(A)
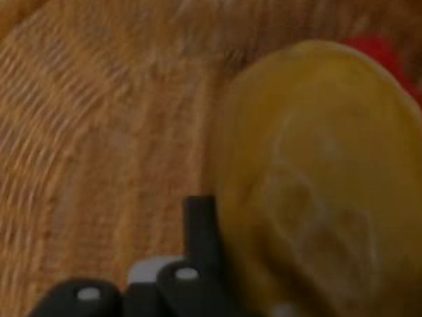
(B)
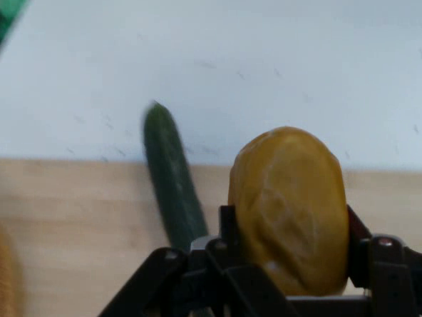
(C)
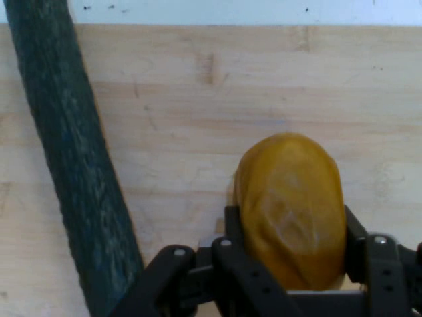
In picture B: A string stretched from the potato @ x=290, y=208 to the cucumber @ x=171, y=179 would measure 26.9 centimetres.
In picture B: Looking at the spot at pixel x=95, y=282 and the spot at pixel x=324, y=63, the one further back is the spot at pixel x=324, y=63.
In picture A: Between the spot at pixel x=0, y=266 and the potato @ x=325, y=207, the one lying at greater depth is the spot at pixel x=0, y=266.
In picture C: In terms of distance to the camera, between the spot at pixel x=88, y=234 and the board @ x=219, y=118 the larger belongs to the board @ x=219, y=118.
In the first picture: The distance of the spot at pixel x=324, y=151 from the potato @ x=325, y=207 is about 1.0 centimetres.
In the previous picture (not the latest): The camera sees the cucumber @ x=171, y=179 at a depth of 41.3 centimetres.
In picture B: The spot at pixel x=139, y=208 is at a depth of 44.7 centimetres.
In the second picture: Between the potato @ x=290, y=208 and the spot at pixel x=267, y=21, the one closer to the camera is the potato @ x=290, y=208.
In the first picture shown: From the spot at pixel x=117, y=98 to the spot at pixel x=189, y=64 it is 4.0 centimetres.
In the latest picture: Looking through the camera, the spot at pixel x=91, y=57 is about 30.0 centimetres away.
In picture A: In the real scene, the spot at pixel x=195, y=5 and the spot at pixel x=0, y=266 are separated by 15.9 centimetres, point to point.
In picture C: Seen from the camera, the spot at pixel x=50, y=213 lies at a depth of 26.9 centimetres.
